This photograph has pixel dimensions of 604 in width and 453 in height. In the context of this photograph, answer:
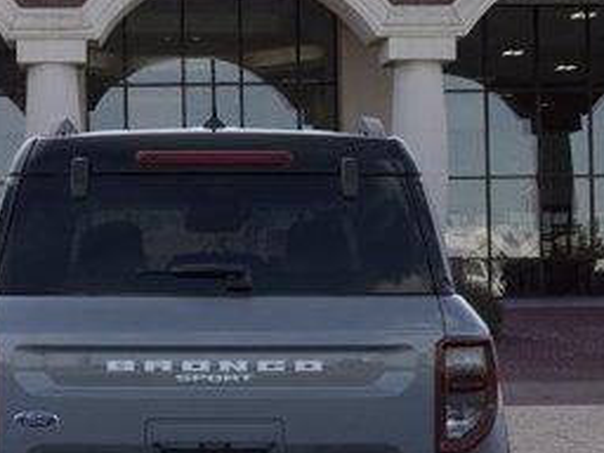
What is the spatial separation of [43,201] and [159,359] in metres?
0.77

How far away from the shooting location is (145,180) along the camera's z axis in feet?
15.4

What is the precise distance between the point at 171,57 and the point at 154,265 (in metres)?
25.2

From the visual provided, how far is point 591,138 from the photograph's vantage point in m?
31.0

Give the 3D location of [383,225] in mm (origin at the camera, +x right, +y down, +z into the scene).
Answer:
(279, -4, 4673)

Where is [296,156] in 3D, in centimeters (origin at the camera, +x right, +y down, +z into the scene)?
(-2, -24, 470)

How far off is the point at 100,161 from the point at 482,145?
86.7 ft

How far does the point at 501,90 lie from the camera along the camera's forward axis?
30778 millimetres

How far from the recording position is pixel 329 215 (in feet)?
15.3

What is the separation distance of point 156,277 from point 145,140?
0.53 meters

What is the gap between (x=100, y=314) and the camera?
14.2 ft

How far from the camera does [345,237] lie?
4.63 meters

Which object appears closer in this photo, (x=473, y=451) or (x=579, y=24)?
(x=473, y=451)

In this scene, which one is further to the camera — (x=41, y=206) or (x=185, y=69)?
(x=185, y=69)

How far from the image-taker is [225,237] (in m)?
4.69

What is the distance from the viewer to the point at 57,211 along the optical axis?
4632 millimetres

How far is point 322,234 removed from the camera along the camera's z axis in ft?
15.2

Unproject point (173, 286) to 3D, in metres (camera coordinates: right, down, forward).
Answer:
(-0.43, 0.20, 4.48)

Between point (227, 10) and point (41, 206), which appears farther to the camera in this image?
point (227, 10)

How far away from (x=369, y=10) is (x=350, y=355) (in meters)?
20.3

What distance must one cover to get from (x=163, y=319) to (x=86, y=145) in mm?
772
